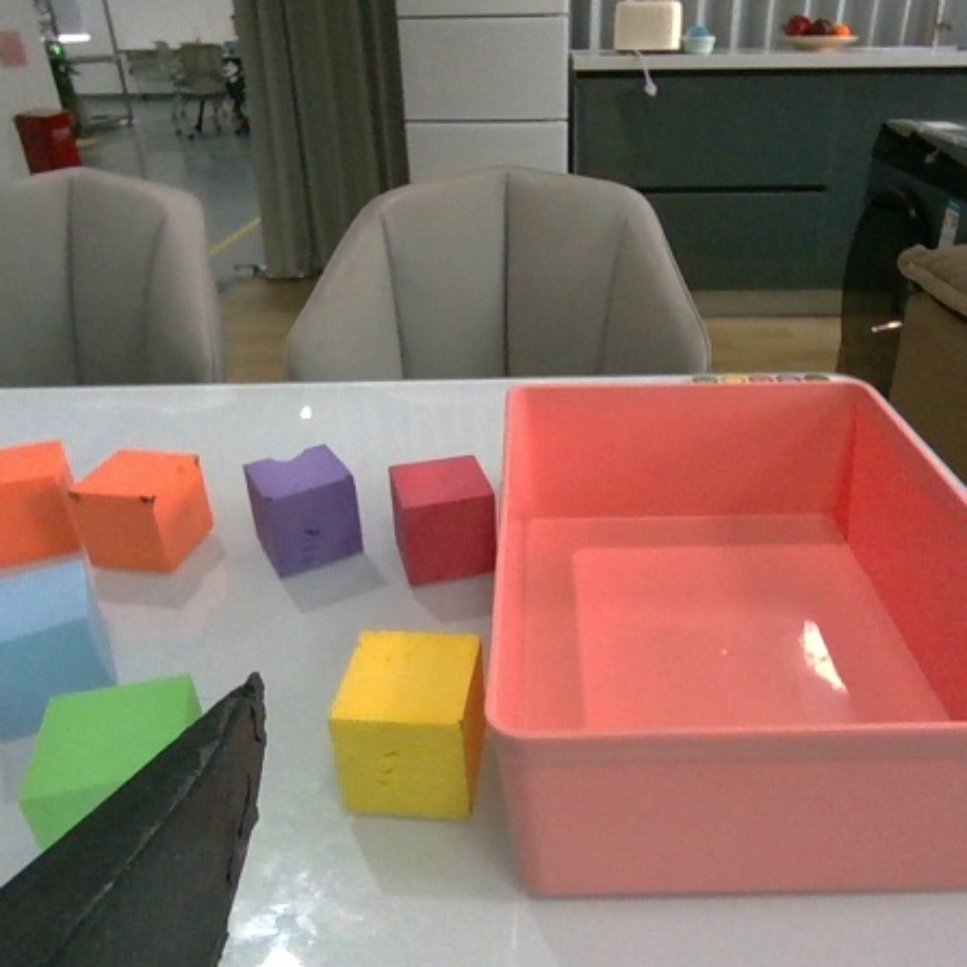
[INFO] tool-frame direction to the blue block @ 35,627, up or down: down
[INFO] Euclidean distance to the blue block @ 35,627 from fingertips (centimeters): 41.5
